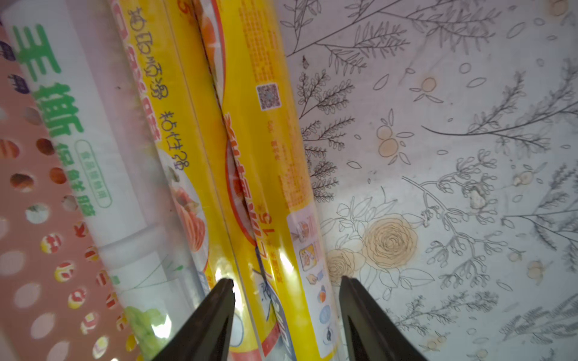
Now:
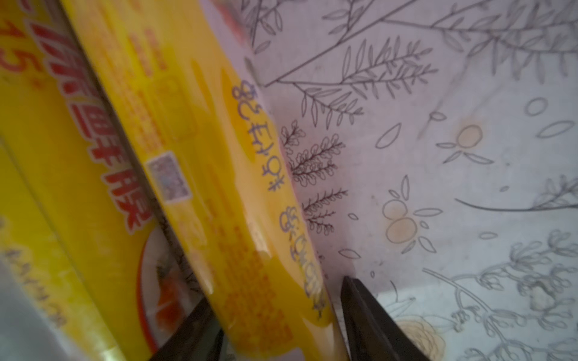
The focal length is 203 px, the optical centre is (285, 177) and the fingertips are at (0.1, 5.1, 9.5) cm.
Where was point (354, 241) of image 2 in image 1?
[358, 155]
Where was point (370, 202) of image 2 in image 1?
[369, 126]
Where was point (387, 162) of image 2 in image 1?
[380, 99]
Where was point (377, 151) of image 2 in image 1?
[374, 91]
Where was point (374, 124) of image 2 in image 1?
[373, 74]
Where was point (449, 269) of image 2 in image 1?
[419, 177]
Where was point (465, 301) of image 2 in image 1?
[430, 202]
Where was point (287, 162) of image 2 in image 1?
[317, 97]
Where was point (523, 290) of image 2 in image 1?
[465, 193]
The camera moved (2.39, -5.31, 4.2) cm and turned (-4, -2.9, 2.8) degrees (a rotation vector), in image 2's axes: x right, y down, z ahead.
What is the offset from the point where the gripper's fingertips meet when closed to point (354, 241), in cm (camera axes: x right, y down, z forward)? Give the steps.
Same point in image 1: (358, 155)
Lens distortion: small
Corrected for the turn = (358, 155) rotated by (4, 2.9, -2.8) degrees = (369, 136)
Parallax in y = 136 - 241 = -105 px
Pixels from centre = 136 - 177 = -41 px
Depth = (focal length × move down - pixels from centre × move ahead) / parallax = (203 × (-5.31) - (-41) × 4.2) / (-105) = (-1077.93 - (-172.2)) / (-105) = -905.73 / (-105) = 8.6 cm
Right of the camera ≈ 3.0 cm
Down from the camera ≈ 2.5 cm
Offset = (right, down, depth) - fingertips = (3.0, 2.5, 8.6) - (0.1, 5.1, 9.5) = (2.9, -2.6, -0.9) cm
Would the fingertips close on that exact spot? no
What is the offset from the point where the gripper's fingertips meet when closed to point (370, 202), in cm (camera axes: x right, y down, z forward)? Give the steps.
Same point in image 1: (369, 126)
Lens distortion: small
Corrected for the turn = (369, 126) rotated by (4, 2.9, -2.8) degrees = (380, 105)
Parallax in y = 105 - 202 = -97 px
Pixels from centre = 105 - 177 = -72 px
Depth = (focal length × move down - pixels from centre × move ahead) / parallax = (203 × (-5.31) - (-72) × 4.2) / (-97) = (-1077.93 - (-302.4)) / (-97) = -775.53 / (-97) = 8.0 cm
Right of the camera = (x - centre x) × depth / focal length = (370 - 285) × 8.0 / 203 = 3.3 cm
Down from the camera = (y - centre y) × depth / focal length = (202 - 177) × 8.0 / 203 = 1.0 cm
Offset = (right, down, depth) - fingertips = (3.3, 1.0, 8.0) - (0.1, 5.1, 9.5) = (3.2, -4.1, -1.5) cm
Would the fingertips close on that exact spot? no
